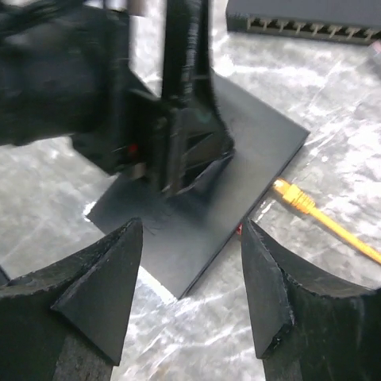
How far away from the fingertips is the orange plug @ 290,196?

About 10.9 cm

